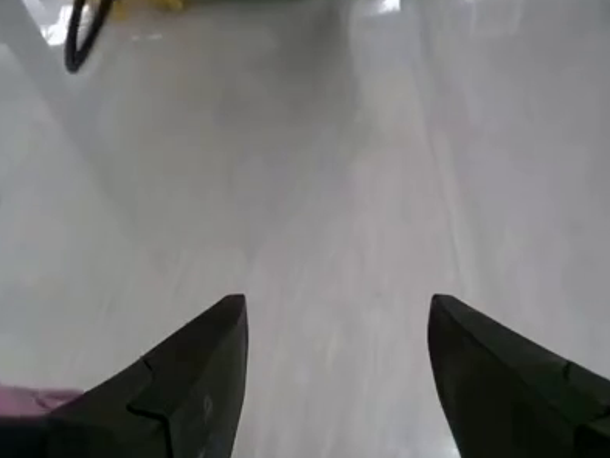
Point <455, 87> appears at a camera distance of 334 mm.
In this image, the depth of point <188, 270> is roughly 270 mm.
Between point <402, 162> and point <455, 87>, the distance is 76 mm.
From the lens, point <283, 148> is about 318 mm away.
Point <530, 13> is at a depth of 374 mm.
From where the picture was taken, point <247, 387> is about 230 mm away.
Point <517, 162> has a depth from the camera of 290 mm.
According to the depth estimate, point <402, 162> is 300 mm from the camera.
